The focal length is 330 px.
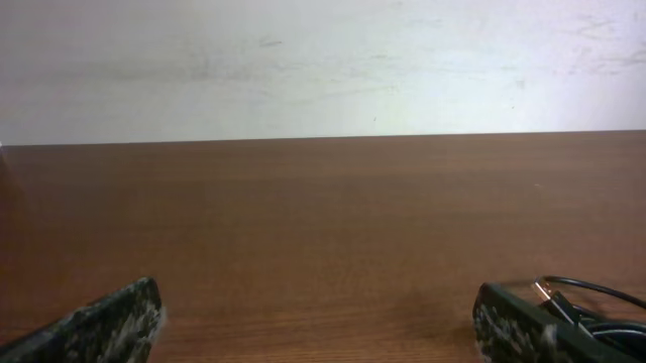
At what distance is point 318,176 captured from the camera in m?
0.498

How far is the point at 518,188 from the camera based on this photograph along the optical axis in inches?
18.38

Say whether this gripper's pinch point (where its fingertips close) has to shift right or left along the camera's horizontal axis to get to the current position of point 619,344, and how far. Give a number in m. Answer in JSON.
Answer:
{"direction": "right", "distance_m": 0.218}

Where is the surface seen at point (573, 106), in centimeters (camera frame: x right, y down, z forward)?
(47.9, -14.6, 62.2)

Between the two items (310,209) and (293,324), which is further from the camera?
(310,209)

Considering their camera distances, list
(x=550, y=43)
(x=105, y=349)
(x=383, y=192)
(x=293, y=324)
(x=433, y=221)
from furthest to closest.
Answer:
(x=550, y=43)
(x=383, y=192)
(x=433, y=221)
(x=293, y=324)
(x=105, y=349)

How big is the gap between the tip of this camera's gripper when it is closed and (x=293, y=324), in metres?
0.207

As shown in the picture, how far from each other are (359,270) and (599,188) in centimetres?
39.1

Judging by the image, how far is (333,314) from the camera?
28.9 centimetres

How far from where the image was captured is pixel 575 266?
335 mm

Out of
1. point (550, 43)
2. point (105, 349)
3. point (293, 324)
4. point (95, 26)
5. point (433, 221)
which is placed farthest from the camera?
point (550, 43)

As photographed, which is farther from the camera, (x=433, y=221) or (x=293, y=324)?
(x=433, y=221)

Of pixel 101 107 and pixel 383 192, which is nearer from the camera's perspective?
pixel 383 192

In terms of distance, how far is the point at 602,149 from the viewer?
0.578 metres

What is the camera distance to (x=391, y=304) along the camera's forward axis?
298mm

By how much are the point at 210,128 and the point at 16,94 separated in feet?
1.067

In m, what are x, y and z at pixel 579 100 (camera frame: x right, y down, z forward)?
(0.487, -0.156, 0.616)

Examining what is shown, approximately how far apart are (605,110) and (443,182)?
41.9 cm

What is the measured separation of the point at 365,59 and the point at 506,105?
0.284 m

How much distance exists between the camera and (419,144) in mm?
598

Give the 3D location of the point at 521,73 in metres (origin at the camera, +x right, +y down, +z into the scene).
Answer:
(0.355, -0.196, 0.584)

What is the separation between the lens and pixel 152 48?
533 millimetres

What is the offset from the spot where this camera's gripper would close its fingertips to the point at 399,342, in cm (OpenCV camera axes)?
(6.2, 9.7, 17.0)

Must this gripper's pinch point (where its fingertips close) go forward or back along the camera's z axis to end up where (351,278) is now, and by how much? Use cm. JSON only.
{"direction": "forward", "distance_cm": 22.9}

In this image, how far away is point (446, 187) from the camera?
470 millimetres

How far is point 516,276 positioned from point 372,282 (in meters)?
0.145

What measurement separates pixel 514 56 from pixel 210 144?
1.847 feet
